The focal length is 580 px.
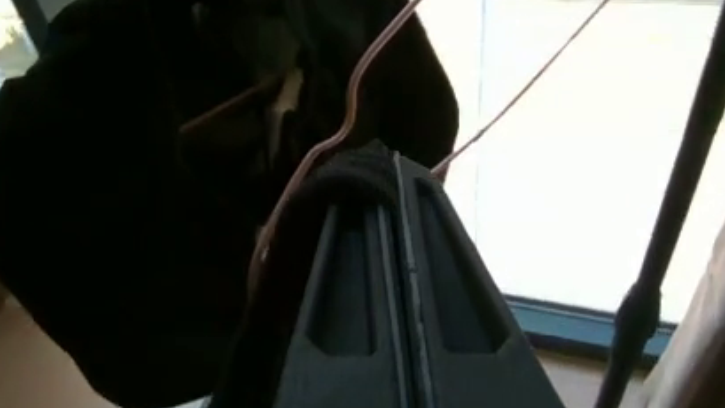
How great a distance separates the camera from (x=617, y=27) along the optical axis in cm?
93.2

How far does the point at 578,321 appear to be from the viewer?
135.6cm

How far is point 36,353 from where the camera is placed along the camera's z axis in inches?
62.06

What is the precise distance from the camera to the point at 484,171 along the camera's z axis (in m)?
1.195

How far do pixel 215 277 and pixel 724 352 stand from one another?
834 mm

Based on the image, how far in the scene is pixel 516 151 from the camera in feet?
3.753

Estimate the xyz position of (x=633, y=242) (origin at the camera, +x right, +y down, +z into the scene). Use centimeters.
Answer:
(56.1, 7.8, 120.4)

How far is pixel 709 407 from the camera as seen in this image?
1005 mm

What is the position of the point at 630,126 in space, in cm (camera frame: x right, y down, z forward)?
(47.9, -13.9, 104.1)

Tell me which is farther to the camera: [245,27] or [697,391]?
[697,391]

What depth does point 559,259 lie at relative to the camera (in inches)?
50.71

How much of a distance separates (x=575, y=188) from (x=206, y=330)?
881mm

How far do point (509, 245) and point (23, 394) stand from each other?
4.278 feet

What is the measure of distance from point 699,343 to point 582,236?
36.5cm

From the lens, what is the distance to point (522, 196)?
1.209 metres

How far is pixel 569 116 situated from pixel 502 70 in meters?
0.152

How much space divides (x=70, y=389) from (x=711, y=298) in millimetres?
1468

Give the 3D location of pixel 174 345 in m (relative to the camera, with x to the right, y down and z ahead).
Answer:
(-0.159, 0.119, 0.483)

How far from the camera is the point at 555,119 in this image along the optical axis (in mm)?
1073
